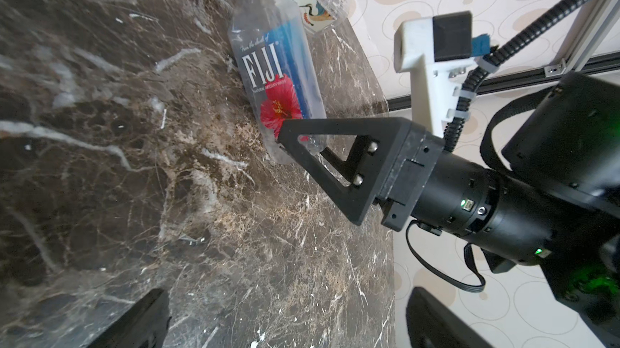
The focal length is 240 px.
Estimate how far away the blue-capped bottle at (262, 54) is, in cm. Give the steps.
True span ≈ 6.1 cm
Edge pixels: (236, 61), (307, 44)
Span in pixels = √((307 - 236)² + (61 - 44)²) = 73 px
Distance from the camera = focal length · true span / span in pixels = 240 · 6.1 / 73 = 20.1 cm
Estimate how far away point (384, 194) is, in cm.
14.6
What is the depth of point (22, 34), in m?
0.101
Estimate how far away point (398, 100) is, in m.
0.821
